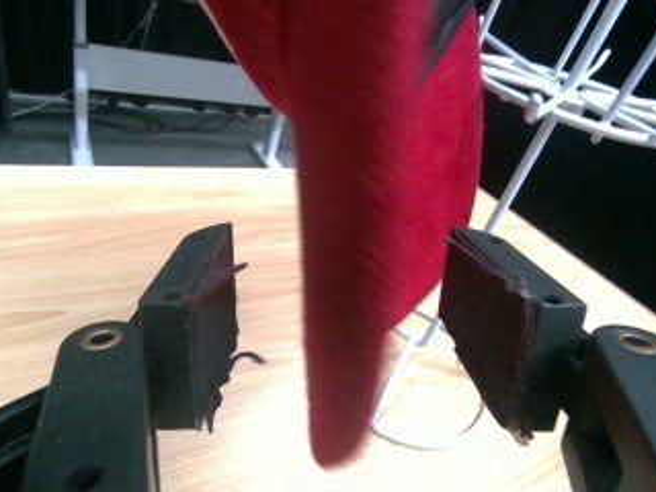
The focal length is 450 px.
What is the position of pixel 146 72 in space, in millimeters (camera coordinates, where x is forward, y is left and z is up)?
(1442, 605, 578)

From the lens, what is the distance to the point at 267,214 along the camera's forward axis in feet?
1.435

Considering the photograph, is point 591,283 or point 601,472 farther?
point 591,283

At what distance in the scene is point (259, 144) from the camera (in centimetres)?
195.7

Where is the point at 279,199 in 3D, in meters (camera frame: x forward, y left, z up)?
(0.468, 0.051, 0.049)

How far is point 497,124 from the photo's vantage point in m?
1.486

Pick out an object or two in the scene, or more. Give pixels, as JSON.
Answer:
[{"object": "red brim", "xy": [378, 206]}]

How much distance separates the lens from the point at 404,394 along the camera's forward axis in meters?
0.302

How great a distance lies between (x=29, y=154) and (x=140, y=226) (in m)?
1.345

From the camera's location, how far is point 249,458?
0.765 feet

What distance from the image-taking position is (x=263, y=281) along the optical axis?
1.159 ft

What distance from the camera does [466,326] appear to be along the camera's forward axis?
95mm

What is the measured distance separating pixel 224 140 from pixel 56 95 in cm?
67.5

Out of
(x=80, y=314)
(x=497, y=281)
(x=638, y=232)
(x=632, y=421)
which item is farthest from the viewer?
(x=638, y=232)

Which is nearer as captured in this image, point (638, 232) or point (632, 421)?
point (632, 421)

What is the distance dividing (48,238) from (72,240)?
0.66 inches

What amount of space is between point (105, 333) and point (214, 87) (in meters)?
1.659

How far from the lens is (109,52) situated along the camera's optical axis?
135.1cm
